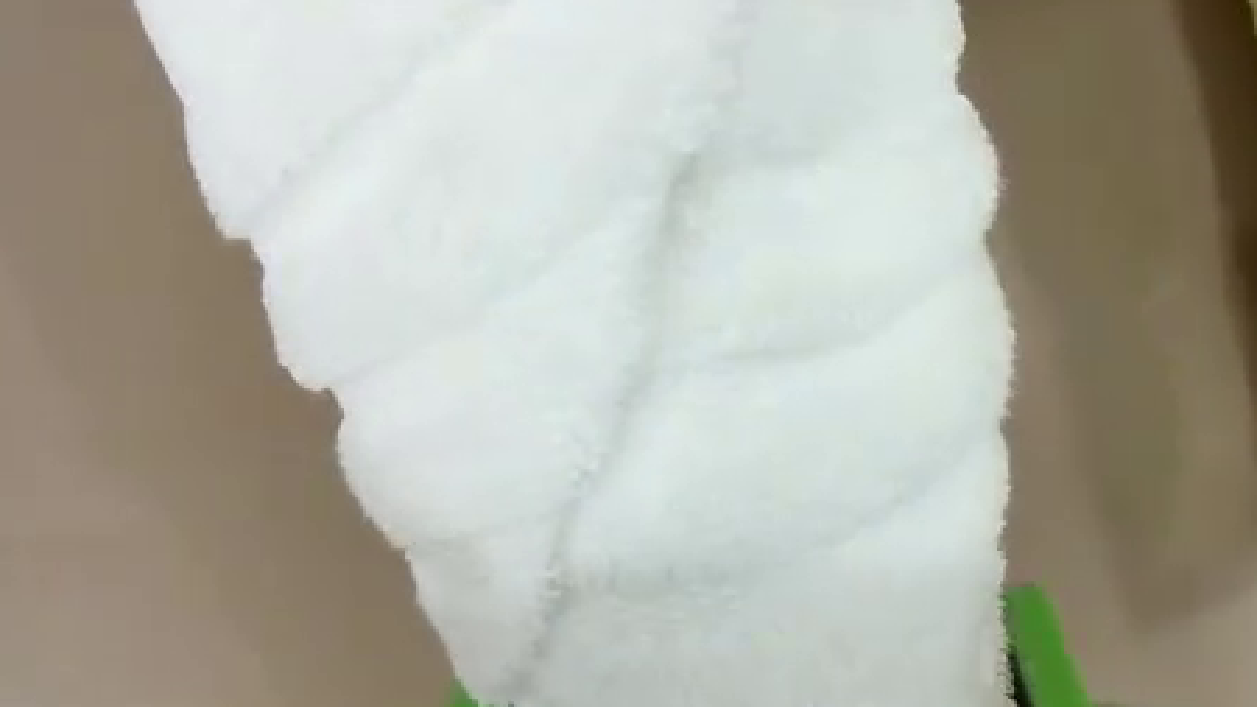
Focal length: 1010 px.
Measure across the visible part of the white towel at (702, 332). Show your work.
True span ~ 6.6 cm
Endpoints: (345, 459), (985, 233)
Span in pixels = sqrt((985 - 345)**2 + (459 - 233)**2) = 679 px
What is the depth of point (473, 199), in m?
0.08
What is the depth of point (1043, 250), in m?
0.18
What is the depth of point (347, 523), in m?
0.16
